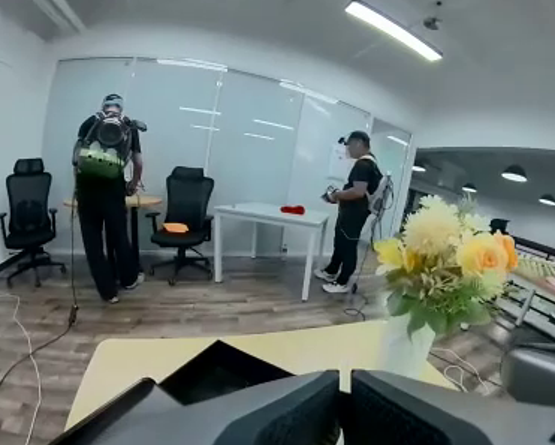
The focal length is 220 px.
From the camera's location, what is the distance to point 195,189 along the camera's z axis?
2452 millimetres

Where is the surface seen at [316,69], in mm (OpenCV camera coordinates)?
(420, -2108, 2890)

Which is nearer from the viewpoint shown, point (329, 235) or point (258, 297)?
point (258, 297)

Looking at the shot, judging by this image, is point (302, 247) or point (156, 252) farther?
point (302, 247)

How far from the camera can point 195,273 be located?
2.40m

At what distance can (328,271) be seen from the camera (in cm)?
247.1

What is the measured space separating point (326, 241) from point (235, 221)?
131.5 cm

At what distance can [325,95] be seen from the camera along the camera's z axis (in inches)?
117.35

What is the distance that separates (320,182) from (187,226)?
5.905ft

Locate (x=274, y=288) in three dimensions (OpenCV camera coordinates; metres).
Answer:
(-0.045, 0.643, 2.204)

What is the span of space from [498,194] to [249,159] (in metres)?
5.15

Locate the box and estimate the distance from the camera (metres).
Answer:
[223,372], 0.305 metres

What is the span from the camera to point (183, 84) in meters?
2.56

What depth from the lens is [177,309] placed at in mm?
1713

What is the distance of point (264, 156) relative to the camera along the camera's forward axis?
2930mm

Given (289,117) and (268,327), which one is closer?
(268,327)

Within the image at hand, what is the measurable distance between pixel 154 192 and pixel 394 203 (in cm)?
359.7

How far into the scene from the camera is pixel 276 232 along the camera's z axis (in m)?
3.15
